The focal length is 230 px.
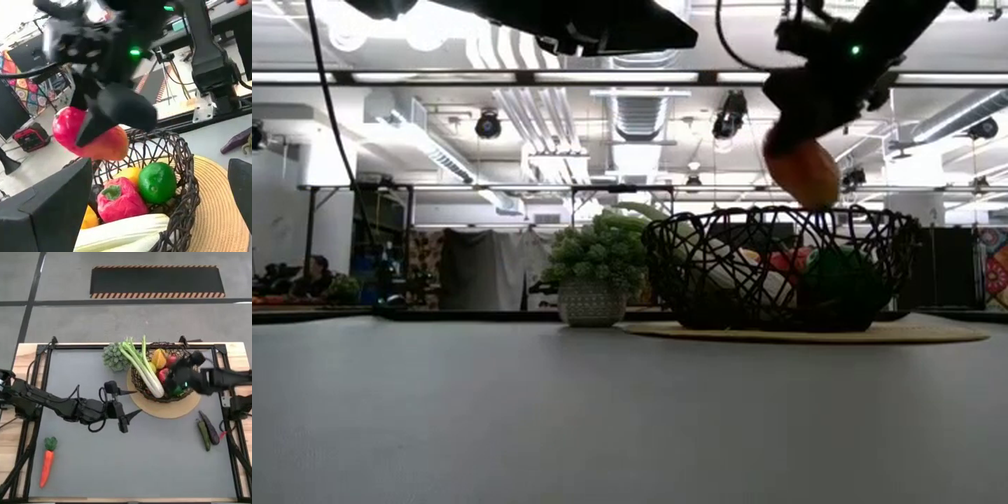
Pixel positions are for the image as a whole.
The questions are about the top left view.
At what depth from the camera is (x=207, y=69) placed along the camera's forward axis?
0.457 m

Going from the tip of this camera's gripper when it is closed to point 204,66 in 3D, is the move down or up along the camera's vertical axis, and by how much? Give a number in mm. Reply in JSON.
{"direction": "up", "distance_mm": 144}

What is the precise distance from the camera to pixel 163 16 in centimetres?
24.3

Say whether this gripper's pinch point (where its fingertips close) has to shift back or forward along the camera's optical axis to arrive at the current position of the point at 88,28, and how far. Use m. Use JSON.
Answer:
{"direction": "forward", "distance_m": 0.126}

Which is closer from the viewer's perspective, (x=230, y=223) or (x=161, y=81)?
(x=230, y=223)

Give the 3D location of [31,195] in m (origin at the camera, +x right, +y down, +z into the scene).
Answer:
(-0.028, 0.021, 0.069)

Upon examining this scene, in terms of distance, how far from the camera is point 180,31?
905 mm

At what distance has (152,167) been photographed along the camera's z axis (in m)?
0.373

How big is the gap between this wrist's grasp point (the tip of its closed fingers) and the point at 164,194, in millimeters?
262

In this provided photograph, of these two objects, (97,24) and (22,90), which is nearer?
(97,24)

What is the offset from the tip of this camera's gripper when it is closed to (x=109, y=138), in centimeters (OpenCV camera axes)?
(-3.8, -0.4, 19.3)

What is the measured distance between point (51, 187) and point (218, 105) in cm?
50.5

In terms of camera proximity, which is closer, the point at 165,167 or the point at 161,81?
the point at 165,167

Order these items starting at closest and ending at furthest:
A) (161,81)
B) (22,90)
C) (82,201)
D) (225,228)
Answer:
1. (82,201)
2. (225,228)
3. (161,81)
4. (22,90)

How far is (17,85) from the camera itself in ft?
15.880

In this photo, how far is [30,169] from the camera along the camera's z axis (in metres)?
3.187

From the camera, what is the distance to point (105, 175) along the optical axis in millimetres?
516

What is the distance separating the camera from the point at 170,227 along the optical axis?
0.752 feet

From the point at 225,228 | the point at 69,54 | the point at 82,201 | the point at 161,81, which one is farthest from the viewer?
the point at 161,81

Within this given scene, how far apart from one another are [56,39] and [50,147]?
3.450 metres

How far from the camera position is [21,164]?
3507 millimetres

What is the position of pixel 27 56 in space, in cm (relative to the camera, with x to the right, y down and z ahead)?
(-158.3, -112.5, 376.6)

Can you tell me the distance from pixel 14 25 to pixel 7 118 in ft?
5.948

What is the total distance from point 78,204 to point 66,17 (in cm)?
20.5

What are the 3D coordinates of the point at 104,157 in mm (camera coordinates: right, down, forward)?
(-29, 43, 316)

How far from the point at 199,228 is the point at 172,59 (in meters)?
0.900

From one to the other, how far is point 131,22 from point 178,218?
8.52 inches
